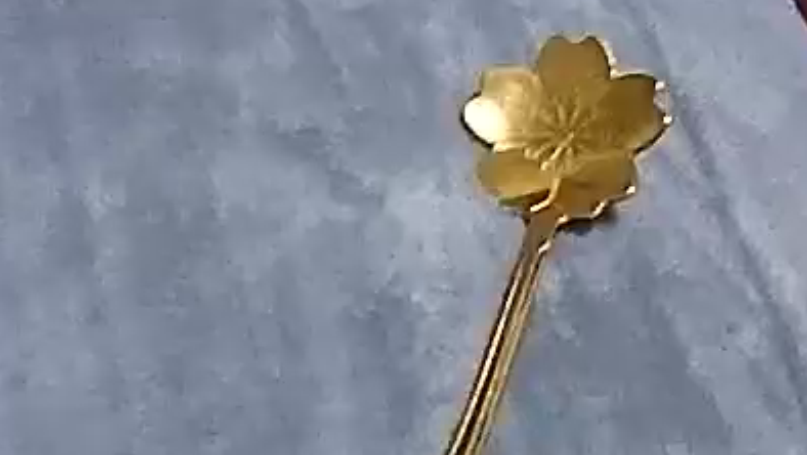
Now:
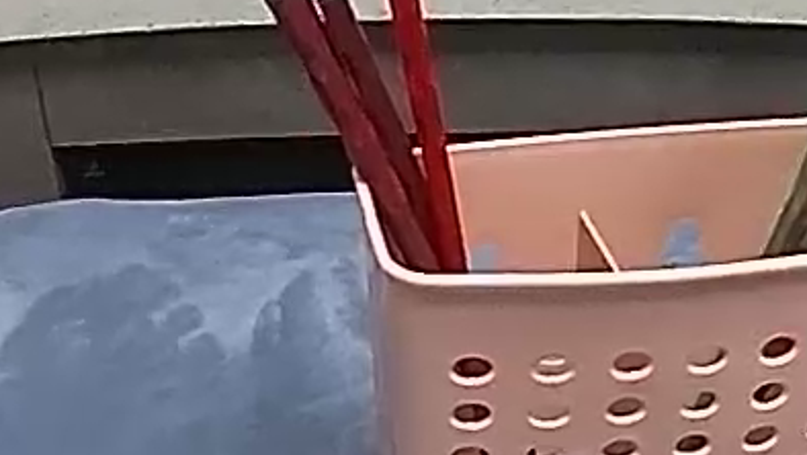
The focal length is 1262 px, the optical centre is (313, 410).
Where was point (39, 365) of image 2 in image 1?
out of view
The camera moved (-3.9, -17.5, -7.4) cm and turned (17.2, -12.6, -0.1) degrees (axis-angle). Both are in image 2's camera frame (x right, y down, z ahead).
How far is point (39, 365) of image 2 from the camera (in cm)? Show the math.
In image 1: out of view, so can't triangulate
Estimated depth ≈ 49.4 cm
